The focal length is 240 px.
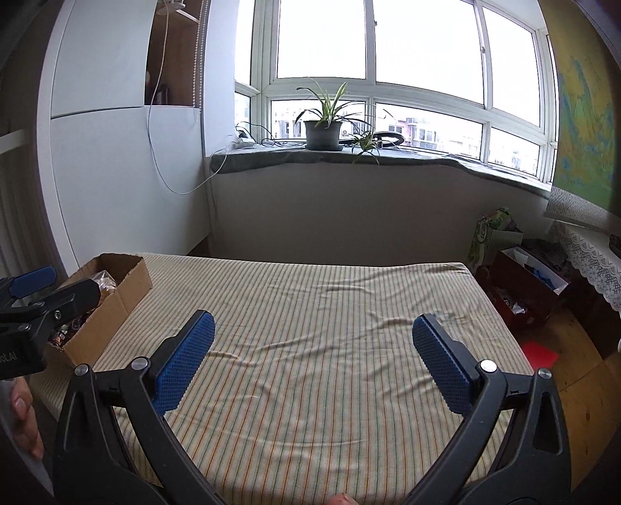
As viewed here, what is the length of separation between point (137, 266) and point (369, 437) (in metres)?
0.431

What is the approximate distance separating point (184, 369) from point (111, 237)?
559 millimetres

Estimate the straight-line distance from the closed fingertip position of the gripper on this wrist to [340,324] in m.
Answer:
0.223

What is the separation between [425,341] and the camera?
8.8 centimetres

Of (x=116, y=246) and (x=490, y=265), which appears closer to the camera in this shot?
(x=116, y=246)

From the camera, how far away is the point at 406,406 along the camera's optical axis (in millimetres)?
204

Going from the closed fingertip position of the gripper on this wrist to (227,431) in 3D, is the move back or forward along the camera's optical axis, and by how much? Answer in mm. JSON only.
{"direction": "forward", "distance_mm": 49}

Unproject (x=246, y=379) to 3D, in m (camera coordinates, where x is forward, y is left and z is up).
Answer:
(0.242, 0.077, -0.157)

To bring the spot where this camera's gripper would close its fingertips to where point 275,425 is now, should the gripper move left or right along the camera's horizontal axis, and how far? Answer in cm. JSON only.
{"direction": "left", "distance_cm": 3.8}

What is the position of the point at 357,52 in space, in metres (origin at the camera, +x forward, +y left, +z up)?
(1.147, -0.296, 1.243)

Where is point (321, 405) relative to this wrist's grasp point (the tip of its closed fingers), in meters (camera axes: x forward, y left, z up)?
(0.086, -0.010, -0.136)

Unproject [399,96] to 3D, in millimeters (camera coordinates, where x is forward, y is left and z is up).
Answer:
(1237, -560, 946)

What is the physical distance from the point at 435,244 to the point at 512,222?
353 mm

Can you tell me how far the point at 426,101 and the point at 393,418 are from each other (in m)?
1.657

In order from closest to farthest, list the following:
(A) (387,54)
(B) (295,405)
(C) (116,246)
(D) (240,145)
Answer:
(B) (295,405), (C) (116,246), (D) (240,145), (A) (387,54)

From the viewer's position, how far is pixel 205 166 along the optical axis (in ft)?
2.682

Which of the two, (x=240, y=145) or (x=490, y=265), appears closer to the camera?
(x=490, y=265)

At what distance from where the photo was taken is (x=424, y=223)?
81.8cm

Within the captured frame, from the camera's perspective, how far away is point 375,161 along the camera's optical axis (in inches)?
29.42

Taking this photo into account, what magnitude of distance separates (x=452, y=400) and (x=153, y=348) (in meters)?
0.350

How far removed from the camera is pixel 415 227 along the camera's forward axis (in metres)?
0.827

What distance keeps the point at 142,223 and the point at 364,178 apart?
2.315ft

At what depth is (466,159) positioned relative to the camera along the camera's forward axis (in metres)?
1.264

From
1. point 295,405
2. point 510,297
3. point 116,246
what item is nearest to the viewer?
point 295,405

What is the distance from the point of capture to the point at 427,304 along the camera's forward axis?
0.362 meters

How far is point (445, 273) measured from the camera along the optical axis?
434mm
